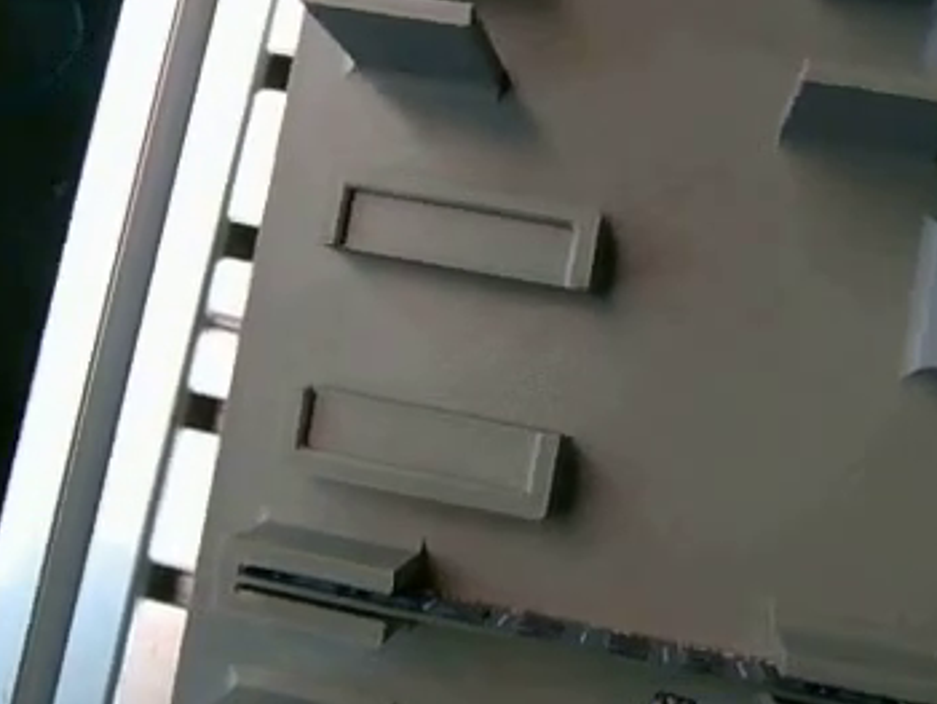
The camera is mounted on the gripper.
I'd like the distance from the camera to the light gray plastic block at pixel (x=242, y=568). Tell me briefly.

Maybe 207 mm.

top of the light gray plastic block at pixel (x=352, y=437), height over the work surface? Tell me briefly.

Its top is 19 mm up.

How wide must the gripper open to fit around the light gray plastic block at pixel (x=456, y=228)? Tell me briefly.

About 16 mm.

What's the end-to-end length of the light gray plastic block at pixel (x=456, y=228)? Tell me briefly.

55 mm or so.

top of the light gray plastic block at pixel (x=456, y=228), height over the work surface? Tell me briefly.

It reaches 19 mm.

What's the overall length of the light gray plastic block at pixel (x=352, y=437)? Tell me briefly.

I'd say 55 mm.

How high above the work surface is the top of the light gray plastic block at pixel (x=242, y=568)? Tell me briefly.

Its top is 31 mm up.

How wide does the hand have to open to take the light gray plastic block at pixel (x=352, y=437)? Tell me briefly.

19 mm or so.

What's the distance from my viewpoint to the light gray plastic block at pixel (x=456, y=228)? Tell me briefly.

The light gray plastic block at pixel (x=456, y=228) sits about 221 mm away.

